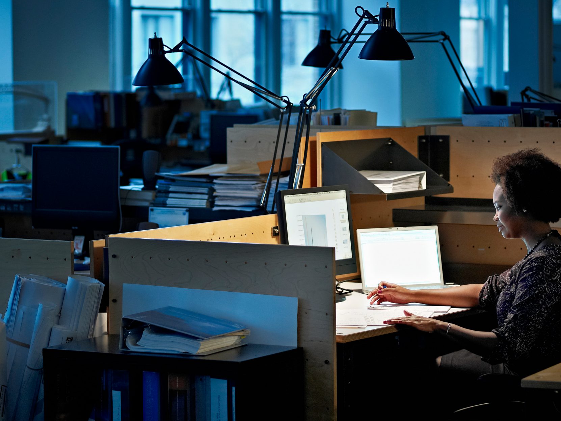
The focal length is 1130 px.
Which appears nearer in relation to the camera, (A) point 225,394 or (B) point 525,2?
(A) point 225,394

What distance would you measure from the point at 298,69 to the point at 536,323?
10511 mm

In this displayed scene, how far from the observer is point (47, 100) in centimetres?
1010

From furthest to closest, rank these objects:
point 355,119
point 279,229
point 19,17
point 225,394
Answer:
point 19,17, point 355,119, point 279,229, point 225,394

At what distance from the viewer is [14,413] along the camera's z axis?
3.42m

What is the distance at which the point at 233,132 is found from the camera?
4.97m

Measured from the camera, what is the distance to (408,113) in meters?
13.5

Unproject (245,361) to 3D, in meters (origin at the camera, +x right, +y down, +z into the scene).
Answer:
(-0.09, 0.41, 3.09)

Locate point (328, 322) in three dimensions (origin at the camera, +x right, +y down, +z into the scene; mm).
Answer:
(138, 318, 3249)

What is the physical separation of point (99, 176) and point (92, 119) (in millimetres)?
4931

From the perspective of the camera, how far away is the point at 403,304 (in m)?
4.22

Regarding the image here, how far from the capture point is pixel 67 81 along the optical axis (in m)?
10.4

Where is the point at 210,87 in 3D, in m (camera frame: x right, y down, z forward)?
(-0.78, -1.37, 12.56)

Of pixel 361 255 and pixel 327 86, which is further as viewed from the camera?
pixel 327 86

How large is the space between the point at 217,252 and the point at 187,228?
48 cm

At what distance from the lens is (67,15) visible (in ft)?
33.9

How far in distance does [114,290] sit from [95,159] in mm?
1513

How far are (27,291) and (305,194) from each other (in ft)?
3.90

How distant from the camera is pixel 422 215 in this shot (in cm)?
490

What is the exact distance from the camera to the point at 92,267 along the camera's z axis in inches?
151

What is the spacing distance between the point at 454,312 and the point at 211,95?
8775 mm

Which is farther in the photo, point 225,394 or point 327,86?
point 327,86

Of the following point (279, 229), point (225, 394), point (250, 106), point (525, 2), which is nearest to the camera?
point (225, 394)
